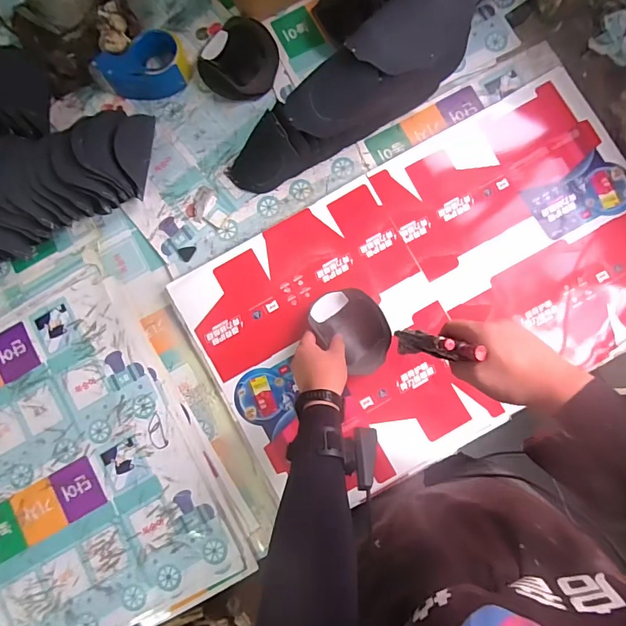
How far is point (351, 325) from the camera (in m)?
0.640
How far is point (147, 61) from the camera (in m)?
0.716
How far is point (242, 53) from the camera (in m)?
0.734
